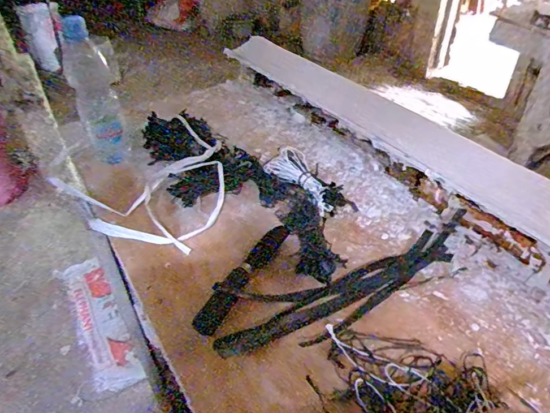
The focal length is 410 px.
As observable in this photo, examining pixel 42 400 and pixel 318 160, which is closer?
pixel 318 160

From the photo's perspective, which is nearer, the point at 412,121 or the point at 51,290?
the point at 412,121

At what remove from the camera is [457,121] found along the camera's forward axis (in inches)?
91.93

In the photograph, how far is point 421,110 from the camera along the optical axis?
2.44 metres

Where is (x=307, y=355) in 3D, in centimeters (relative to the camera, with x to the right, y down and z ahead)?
(3.6, 16.6, 46.4)

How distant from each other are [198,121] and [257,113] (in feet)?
0.45

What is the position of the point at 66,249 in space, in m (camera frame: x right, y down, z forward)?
(-0.781, 0.162, 1.548)

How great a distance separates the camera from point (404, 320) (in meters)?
0.50

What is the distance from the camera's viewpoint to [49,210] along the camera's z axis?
1.63 m

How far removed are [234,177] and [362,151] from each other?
24.5 cm

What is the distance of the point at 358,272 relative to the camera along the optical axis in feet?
1.78

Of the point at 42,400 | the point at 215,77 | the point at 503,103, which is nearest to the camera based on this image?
the point at 215,77

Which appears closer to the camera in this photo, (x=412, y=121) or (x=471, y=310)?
(x=471, y=310)

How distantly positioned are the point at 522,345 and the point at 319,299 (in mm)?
237

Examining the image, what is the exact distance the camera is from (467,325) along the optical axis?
0.50 meters

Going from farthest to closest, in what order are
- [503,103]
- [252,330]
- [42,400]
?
[503,103]
[42,400]
[252,330]

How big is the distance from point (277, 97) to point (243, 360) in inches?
24.20

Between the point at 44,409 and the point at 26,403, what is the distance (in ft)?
0.20

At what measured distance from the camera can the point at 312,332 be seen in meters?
0.48

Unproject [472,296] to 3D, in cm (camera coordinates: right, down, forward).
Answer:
(25.2, 11.4, 52.8)

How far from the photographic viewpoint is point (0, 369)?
1249 millimetres

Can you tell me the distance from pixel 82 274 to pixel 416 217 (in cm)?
131.5

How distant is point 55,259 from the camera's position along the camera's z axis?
5.014ft
